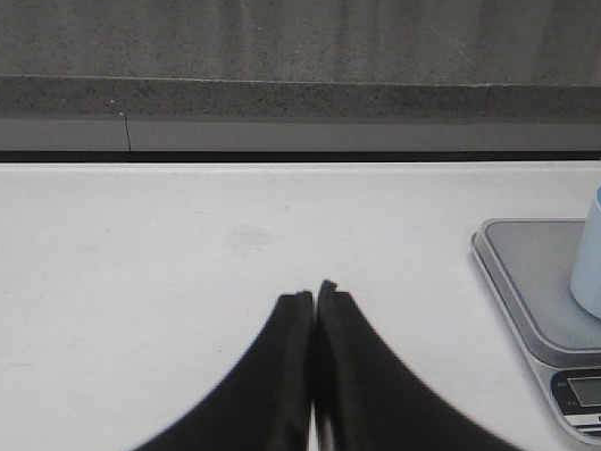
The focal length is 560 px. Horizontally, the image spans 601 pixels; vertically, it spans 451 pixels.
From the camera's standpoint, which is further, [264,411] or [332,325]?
[332,325]

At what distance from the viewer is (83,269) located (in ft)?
1.45

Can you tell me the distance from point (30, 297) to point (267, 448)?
405mm

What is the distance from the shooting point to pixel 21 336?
389 mm

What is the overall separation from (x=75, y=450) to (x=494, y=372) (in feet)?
0.89

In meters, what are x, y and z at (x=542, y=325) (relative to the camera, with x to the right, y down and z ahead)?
(0.167, 0.069, 0.389)

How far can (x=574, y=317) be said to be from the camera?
0.40 meters

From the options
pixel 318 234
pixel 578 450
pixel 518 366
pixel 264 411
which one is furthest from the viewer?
pixel 318 234

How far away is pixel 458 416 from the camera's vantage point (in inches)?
2.74

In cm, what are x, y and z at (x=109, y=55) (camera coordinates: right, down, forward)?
(-18.4, -16.5, 54.3)

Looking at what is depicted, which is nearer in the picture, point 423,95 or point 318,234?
point 318,234

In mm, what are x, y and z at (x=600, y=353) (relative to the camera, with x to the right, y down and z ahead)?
(200, 85, 376)

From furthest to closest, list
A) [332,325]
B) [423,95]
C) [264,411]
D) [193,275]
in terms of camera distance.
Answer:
[423,95] → [193,275] → [332,325] → [264,411]

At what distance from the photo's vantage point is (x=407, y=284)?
0.46 meters

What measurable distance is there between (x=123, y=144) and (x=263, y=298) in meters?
0.23

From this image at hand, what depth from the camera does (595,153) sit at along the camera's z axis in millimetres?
631

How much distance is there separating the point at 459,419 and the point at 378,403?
1.0 centimetres

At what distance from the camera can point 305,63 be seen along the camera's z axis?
1.858 ft

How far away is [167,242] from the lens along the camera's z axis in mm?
476

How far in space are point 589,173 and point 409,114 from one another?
0.742 ft

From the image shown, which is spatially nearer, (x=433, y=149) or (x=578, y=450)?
(x=578, y=450)

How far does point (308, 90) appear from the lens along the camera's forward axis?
533mm

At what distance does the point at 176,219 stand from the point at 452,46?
0.37 metres
